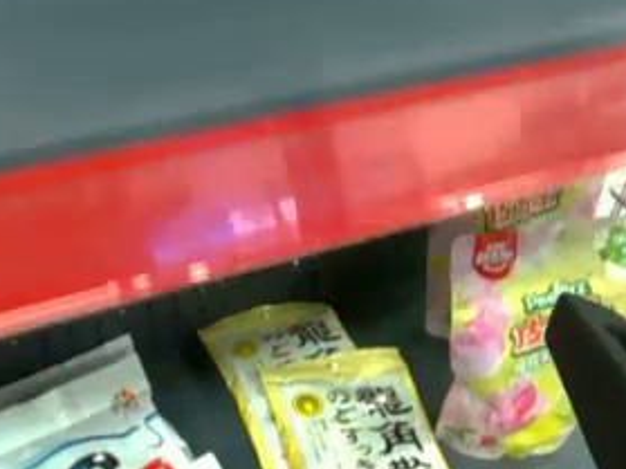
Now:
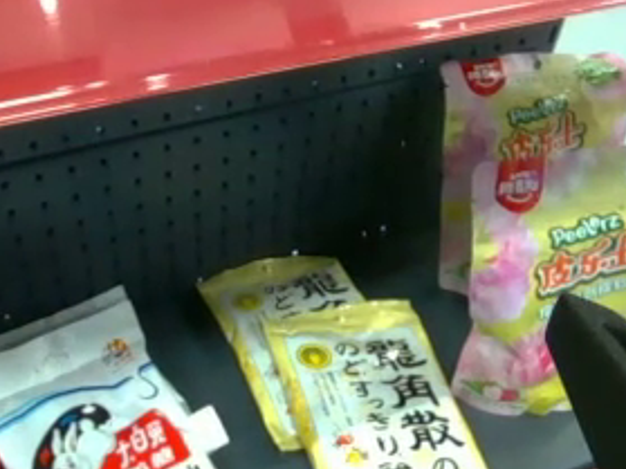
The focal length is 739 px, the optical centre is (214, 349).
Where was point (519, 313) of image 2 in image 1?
[495, 369]
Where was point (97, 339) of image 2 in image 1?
[107, 390]
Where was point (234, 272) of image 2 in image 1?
[233, 319]
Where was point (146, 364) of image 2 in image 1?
[152, 414]
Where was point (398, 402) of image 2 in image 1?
[385, 449]
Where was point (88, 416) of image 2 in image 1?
[99, 464]
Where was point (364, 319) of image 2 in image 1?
[355, 367]
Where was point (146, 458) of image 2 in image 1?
out of view
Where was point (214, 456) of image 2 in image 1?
out of view
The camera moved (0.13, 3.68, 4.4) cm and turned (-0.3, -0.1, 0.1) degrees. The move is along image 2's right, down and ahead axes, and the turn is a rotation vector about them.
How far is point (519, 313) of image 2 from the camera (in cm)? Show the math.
In image 1: (495, 369)
Lens distortion: small
With the camera's turn undone = (495, 369) rotated by (0.3, 0.1, -0.1) degrees = (496, 365)
Shift in y = 365 - 313 = 52 px
Pixels from centre = 365 - 349 = 16 px
Depth = (focal length * move down - pixels from centre * move ahead) / shift = (739 * 3.68 - 16 * 4.4) / 52 = (2719.52 - 70.4) / 52 = 2649.12 / 52 = 50.9 cm
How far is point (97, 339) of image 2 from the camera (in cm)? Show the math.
In image 1: (107, 390)
Lens distortion: small
With the camera's turn undone = (107, 390) rotated by (0.3, 0.1, -0.1) degrees = (108, 386)
Shift in y = 386 - 339 = 47 px
Pixels from centre = 386 - 349 = 37 px
Depth = (focal length * move down - pixels from centre * move ahead) / shift = (739 * 3.68 - 37 * 4.4) / 47 = (2719.52 - 162.8) / 47 = 2556.72 / 47 = 54.4 cm
